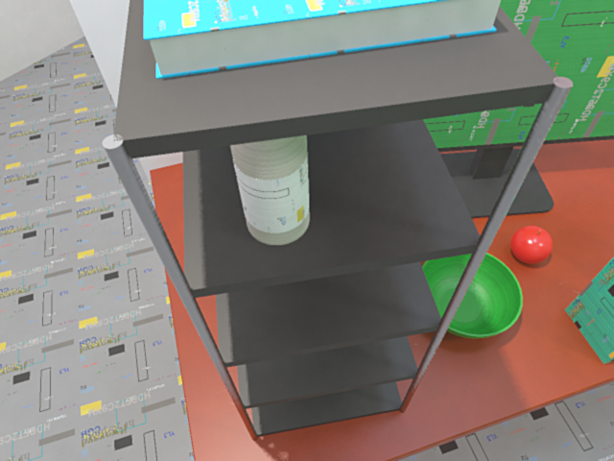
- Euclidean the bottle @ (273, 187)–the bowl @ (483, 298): 59.2 cm
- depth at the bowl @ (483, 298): 76.9 cm
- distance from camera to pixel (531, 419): 127.1 cm
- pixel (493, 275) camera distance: 76.5 cm
